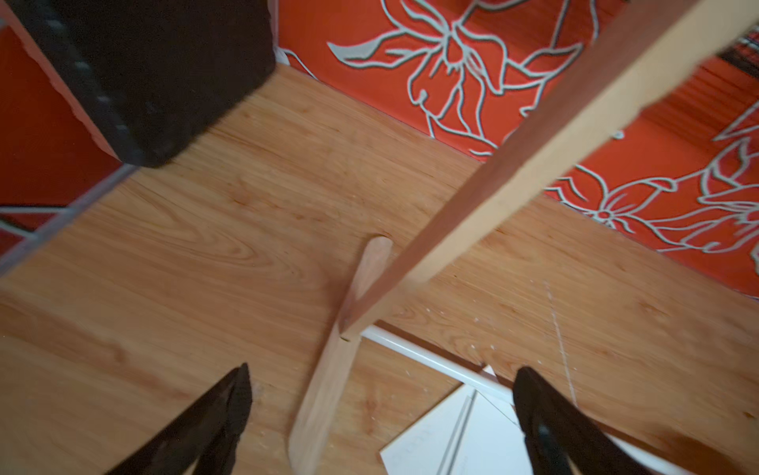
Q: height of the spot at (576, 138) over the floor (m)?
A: Approx. 0.244 m.
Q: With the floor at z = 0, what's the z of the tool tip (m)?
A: Approx. 0.175 m.
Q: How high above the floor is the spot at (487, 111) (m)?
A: Approx. 0.084 m.
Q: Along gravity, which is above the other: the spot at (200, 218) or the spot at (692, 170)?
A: The spot at (692, 170).
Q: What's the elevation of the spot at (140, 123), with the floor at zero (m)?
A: Approx. 0.062 m.
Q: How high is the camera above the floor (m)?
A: Approx. 0.277 m.
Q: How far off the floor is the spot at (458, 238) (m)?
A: Approx. 0.186 m.
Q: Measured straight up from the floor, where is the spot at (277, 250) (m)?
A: Approx. 0.000 m.
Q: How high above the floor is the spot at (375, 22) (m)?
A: Approx. 0.123 m.
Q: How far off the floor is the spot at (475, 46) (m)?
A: Approx. 0.153 m.
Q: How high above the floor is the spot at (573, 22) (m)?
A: Approx. 0.220 m.
